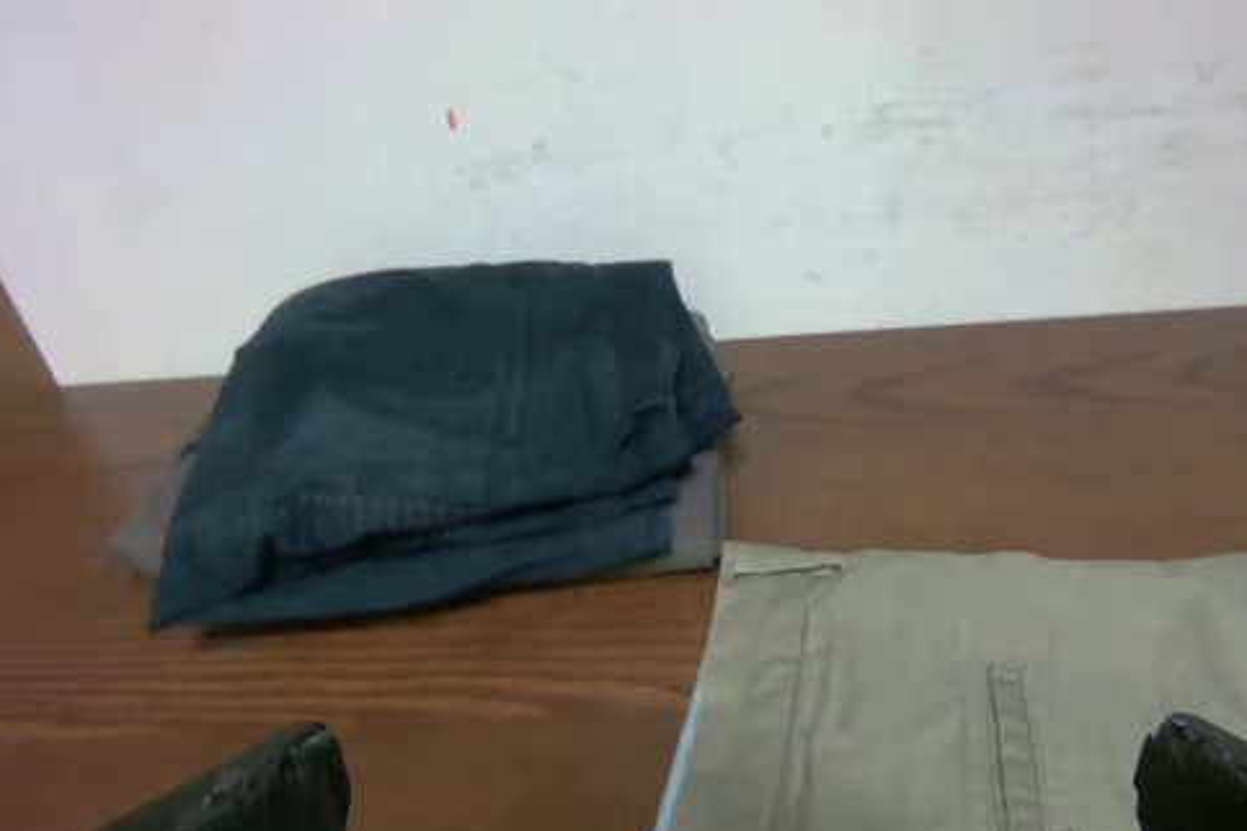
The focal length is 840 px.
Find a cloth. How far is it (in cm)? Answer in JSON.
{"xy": [466, 416], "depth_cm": 42.4}
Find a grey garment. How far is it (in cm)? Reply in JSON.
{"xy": [935, 692], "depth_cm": 31.7}
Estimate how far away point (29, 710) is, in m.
0.345
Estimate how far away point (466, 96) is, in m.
0.516
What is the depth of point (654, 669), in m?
0.341
